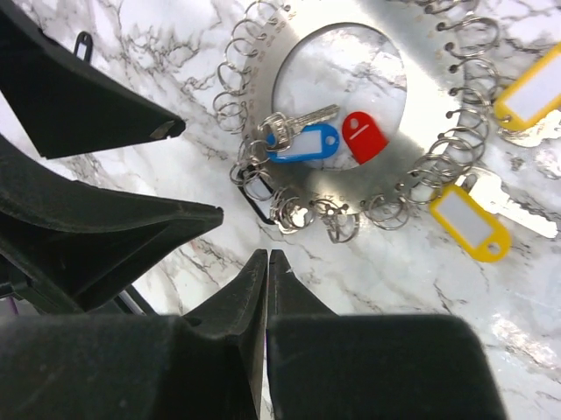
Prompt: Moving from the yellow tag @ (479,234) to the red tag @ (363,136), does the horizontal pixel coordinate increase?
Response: no

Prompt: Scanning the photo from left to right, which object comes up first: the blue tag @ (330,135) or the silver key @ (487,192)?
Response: the blue tag

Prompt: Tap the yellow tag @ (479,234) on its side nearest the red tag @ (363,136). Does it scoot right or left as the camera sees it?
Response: right

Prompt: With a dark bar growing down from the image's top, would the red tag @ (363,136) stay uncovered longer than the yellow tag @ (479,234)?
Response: no

